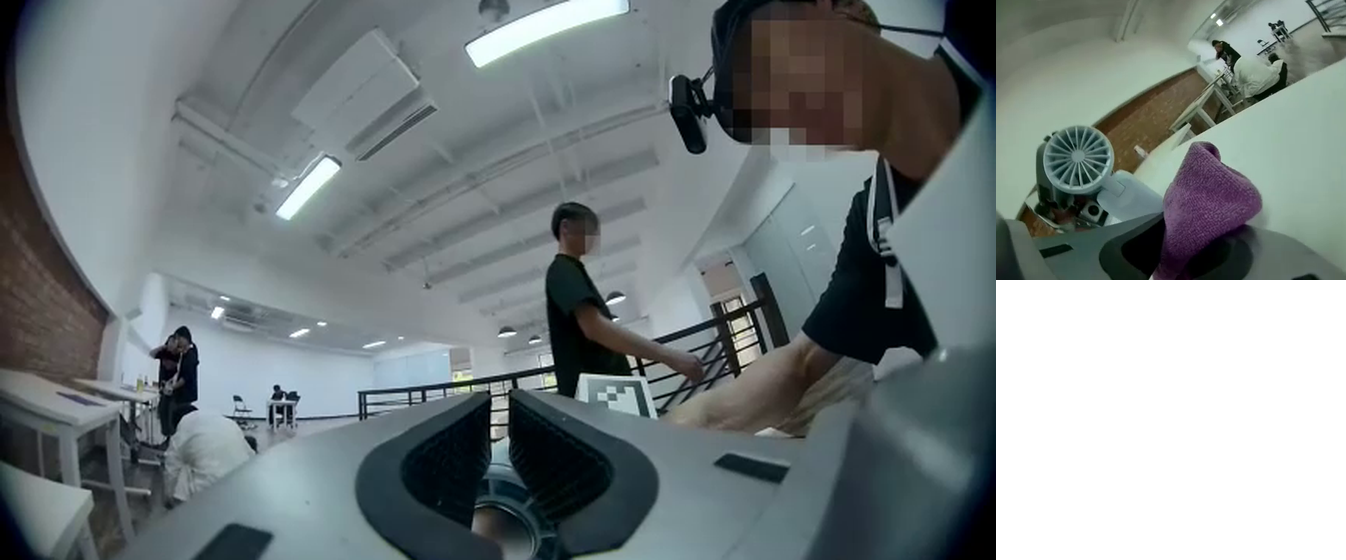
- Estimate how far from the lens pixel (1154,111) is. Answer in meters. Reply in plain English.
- 1.7 m or so.
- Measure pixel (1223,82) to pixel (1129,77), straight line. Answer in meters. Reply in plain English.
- It comes to 2.5 m.
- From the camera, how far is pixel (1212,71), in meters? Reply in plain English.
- Roughly 3.3 m.
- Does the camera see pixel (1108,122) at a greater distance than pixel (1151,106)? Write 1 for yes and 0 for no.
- 0
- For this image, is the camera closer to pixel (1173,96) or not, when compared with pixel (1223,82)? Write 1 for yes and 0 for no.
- 1
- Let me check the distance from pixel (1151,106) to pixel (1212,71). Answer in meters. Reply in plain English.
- I'd say 2.8 m.
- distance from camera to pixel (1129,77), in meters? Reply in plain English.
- I'd say 1.6 m.
